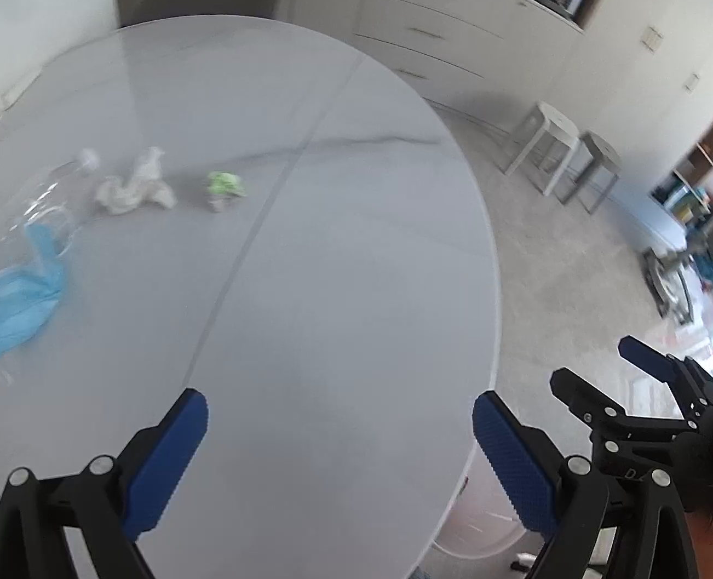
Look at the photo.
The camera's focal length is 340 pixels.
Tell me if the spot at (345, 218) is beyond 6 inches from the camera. yep
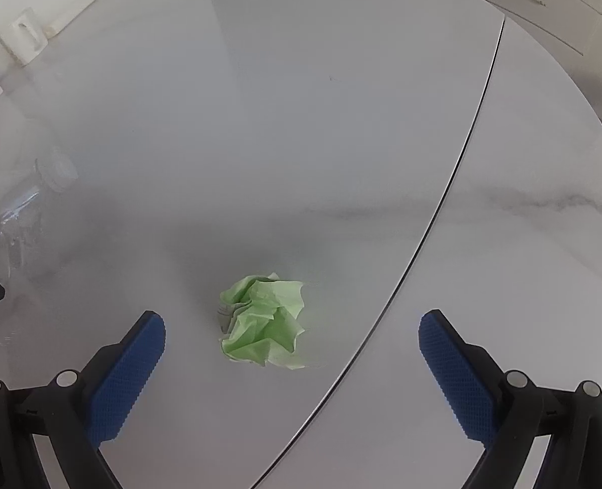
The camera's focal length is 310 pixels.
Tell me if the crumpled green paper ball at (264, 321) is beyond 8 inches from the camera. nope
